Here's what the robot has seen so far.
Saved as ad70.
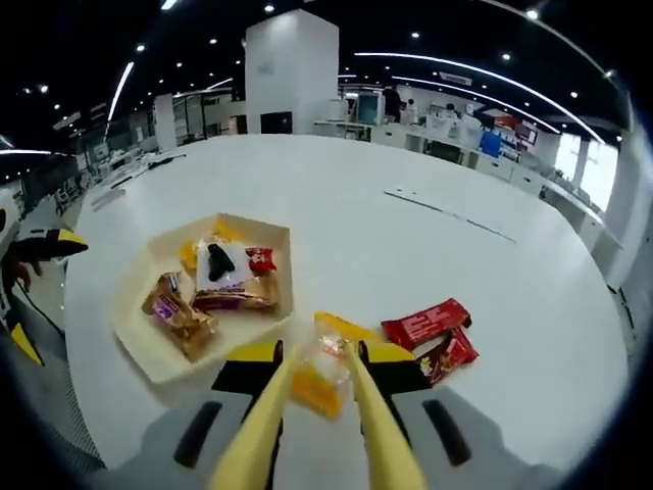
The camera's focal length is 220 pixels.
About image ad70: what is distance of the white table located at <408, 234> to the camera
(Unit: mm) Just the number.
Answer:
291
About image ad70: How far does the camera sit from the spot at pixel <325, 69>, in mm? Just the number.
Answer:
2417
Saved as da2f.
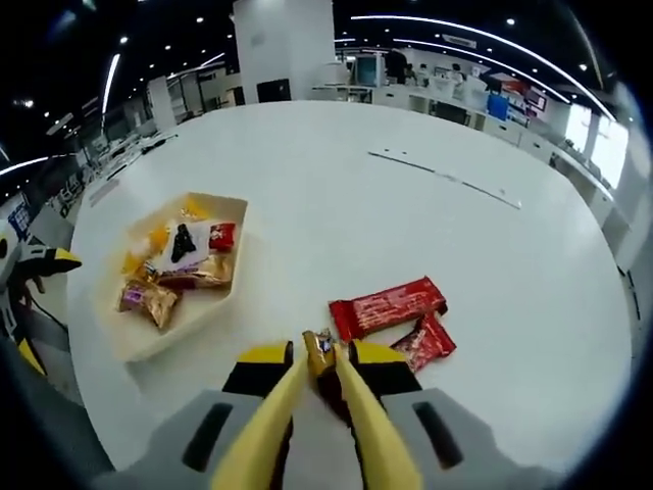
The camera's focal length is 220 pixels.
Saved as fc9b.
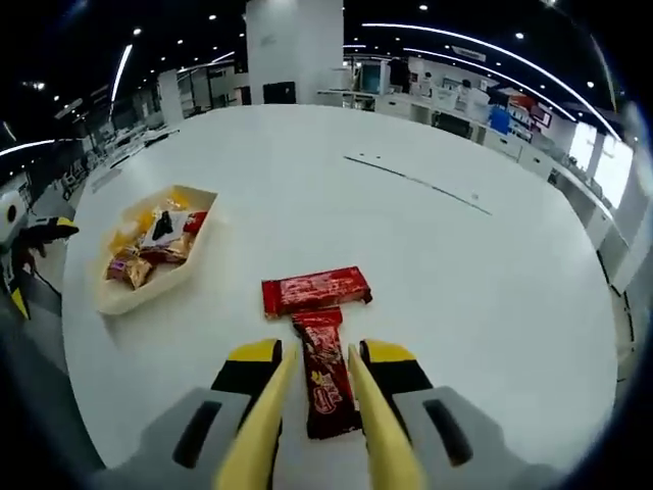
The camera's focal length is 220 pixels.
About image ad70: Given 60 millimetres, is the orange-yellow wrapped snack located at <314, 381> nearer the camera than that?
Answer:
No
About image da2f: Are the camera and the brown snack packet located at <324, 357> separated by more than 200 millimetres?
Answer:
No
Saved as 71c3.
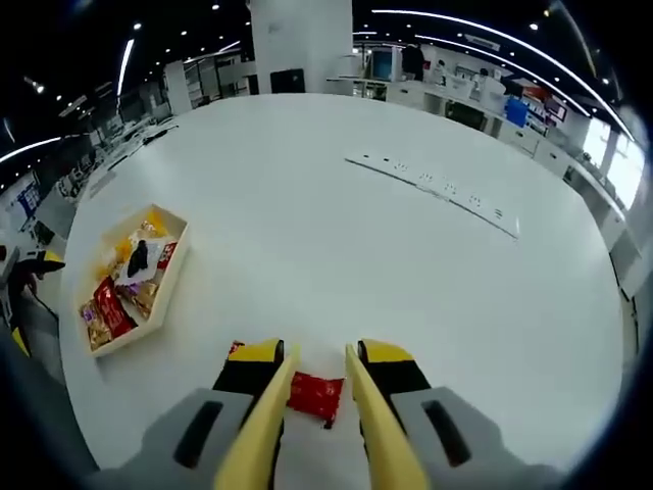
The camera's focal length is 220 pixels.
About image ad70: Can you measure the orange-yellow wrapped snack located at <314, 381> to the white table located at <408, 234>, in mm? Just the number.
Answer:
238
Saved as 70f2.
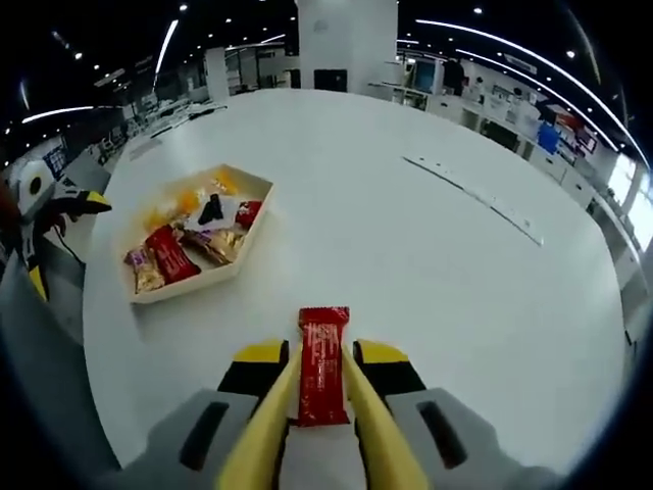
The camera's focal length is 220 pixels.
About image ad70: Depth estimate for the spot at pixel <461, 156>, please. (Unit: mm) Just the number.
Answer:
2391
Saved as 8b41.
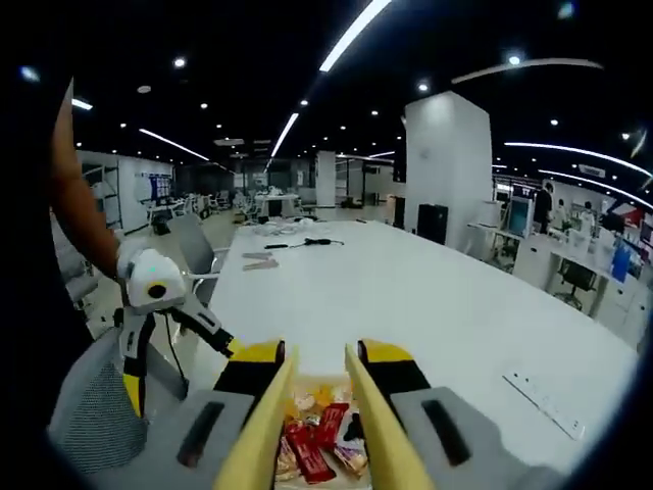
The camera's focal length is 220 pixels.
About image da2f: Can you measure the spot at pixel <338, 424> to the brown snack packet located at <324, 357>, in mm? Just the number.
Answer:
52
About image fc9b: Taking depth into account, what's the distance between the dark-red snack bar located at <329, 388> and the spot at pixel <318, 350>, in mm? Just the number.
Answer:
28
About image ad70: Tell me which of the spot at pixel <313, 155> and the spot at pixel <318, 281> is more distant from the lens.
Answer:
spot at pixel <313, 155>
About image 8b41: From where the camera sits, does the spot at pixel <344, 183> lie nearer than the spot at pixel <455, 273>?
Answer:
No
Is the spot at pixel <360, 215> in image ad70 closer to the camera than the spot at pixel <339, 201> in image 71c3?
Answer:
No
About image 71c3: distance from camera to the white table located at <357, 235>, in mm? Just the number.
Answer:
219
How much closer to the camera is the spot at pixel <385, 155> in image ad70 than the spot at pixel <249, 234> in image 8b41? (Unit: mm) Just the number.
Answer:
650
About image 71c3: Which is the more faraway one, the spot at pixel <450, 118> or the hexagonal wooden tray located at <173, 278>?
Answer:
spot at pixel <450, 118>
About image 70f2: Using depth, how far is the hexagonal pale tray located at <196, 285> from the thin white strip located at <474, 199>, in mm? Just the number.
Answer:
387
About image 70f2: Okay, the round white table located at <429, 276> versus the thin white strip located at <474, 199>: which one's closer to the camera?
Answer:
round white table
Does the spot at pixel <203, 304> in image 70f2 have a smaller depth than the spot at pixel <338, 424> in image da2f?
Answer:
No
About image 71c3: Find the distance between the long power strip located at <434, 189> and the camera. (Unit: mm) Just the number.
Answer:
273
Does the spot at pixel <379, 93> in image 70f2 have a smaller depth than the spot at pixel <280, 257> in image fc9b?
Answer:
No
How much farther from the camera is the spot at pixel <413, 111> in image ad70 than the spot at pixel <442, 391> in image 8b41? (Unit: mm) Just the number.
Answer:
4490
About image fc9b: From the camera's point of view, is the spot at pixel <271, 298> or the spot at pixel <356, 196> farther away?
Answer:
spot at pixel <356, 196>
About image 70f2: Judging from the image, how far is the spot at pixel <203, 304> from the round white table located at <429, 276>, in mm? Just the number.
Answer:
211
